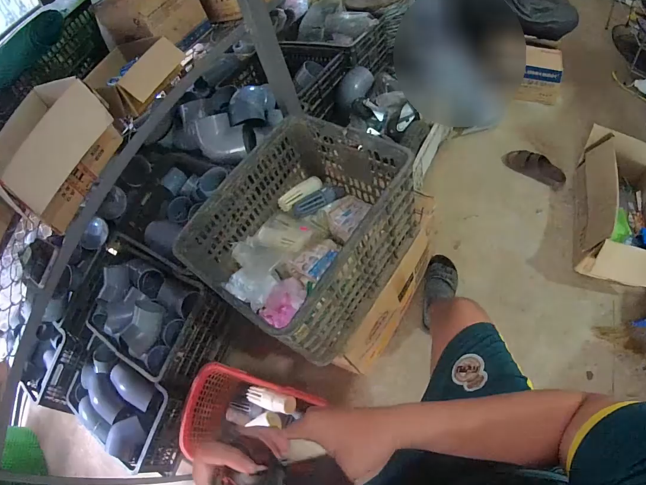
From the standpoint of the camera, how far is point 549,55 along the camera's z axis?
131.5 cm

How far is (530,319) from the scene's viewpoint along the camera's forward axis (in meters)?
1.04

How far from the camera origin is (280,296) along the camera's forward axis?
784 mm

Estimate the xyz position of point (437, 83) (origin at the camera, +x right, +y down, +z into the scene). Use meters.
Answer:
(0.477, -0.697, 1.426)

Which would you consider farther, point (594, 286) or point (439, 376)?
point (594, 286)

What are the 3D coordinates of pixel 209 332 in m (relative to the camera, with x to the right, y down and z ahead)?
(-0.359, 0.276, 1.080)

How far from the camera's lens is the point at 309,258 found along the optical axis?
86.8 centimetres

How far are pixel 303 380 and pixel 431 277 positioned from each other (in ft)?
1.81

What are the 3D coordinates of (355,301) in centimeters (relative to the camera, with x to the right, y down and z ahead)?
(7.1, 13.0, 79.3)

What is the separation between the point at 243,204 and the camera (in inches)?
34.14

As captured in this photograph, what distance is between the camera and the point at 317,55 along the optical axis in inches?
53.43

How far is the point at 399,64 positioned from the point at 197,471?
5.276 ft

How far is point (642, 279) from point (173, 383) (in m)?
1.53

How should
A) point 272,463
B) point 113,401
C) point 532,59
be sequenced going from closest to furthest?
point 272,463 → point 113,401 → point 532,59

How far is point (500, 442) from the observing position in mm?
316

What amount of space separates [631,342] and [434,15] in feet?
5.47

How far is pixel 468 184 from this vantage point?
1.31 meters

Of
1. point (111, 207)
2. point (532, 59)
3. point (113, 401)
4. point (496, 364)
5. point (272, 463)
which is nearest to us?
point (272, 463)

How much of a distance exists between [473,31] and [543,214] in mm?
981

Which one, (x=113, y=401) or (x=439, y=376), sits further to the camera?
(x=113, y=401)

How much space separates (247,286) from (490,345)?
561 mm

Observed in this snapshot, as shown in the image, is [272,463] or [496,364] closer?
[272,463]

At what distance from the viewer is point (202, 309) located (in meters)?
1.02
